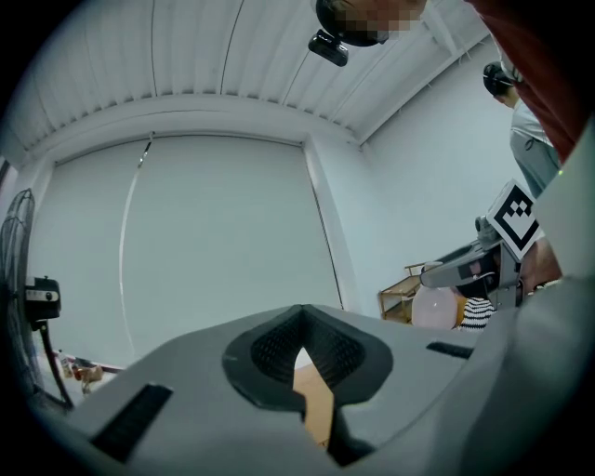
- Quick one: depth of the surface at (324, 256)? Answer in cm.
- Close to 133.8 cm.
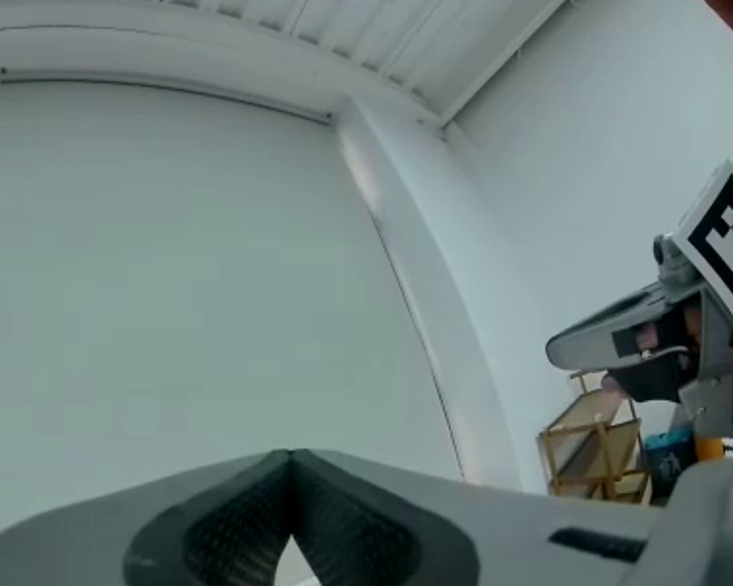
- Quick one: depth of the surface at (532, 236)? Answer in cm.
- Close to 196.3 cm.
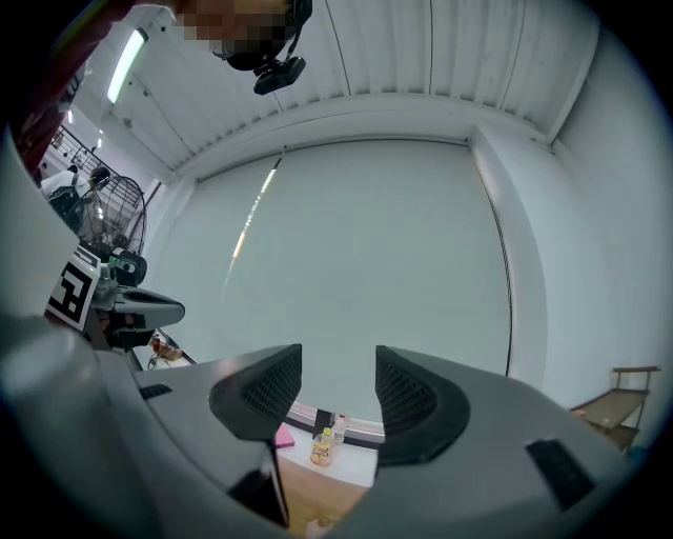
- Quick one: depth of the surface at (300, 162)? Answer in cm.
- Close to 132.3 cm.
